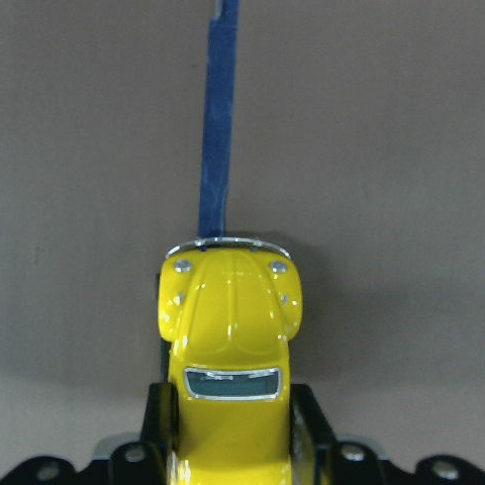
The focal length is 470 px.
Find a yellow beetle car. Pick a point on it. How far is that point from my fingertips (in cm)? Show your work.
Where the fingertips would meet: at (229, 412), depth ≈ 16.0 cm
Yellow beetle car: at (228, 290), depth ≈ 14.4 cm
Forward = object depth - fingertip depth = 14.4 - 16.0 = -1.6 cm
Right of the fingertips ≈ -0.1 cm
Down from the fingertips ≈ -4.3 cm
Straight-line distance = sqrt(forward^2 + right^2 + down^2) = sqrt((-1.6)^2 + (-0.1)^2 + (-4.3)^2) = 4.6 cm
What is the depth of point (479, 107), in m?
0.167
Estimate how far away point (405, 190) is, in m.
0.170
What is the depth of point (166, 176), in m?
0.166
